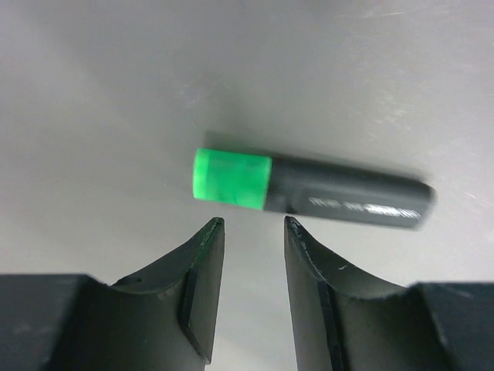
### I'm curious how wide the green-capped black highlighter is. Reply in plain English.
It's about 2.5 centimeters across.

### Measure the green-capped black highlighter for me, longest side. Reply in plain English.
Roughly 10.6 centimeters at its longest.

